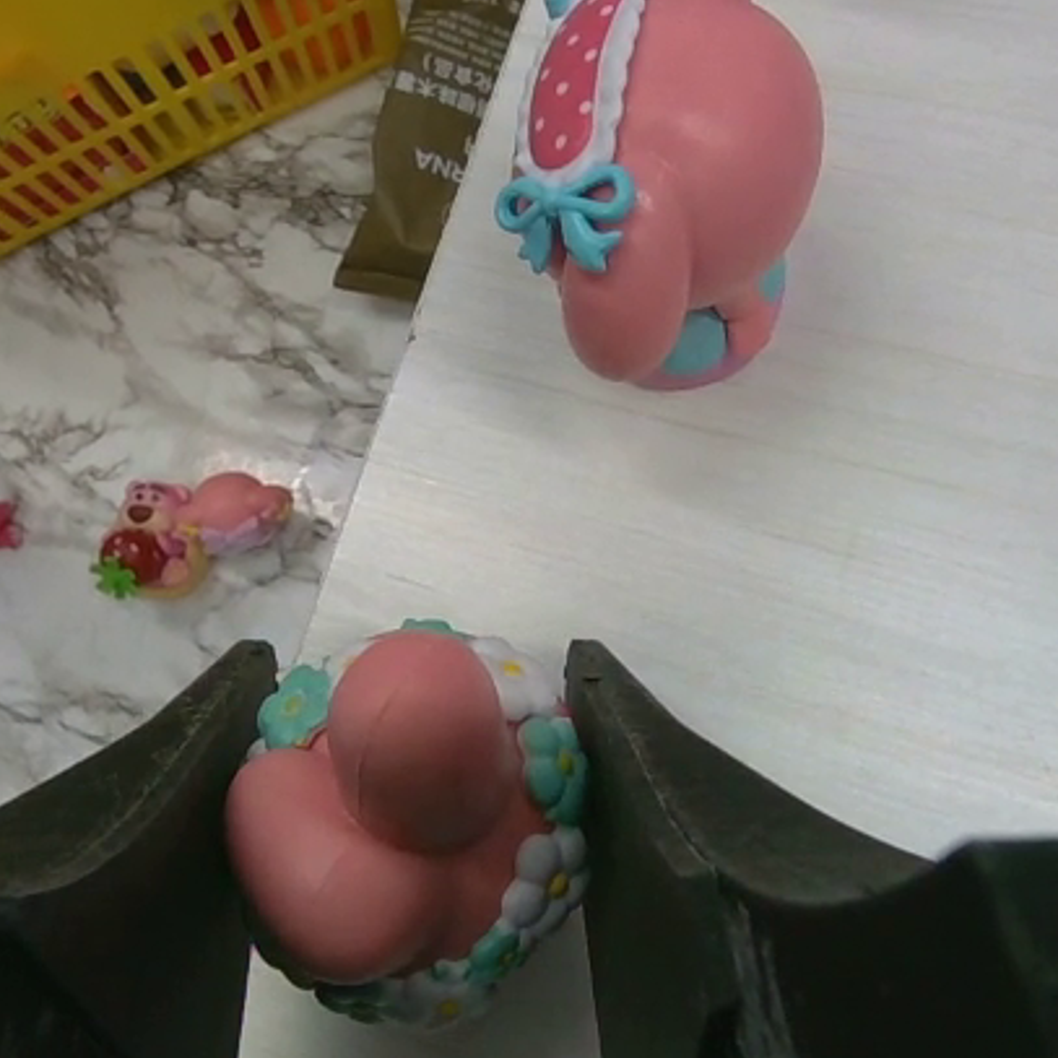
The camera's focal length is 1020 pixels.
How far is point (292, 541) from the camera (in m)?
0.54
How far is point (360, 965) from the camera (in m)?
0.10
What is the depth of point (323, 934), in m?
0.10
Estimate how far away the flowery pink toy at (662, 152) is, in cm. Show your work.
Actual size ≈ 3.7 cm
Edge pixels: (522, 119), (812, 189)
Size in the image = √((812 − 522)² + (189 − 119)²) = 298 px
Depth = focal length × actual size / size in the image = 1020 × 3.7 / 298 = 12.7 cm
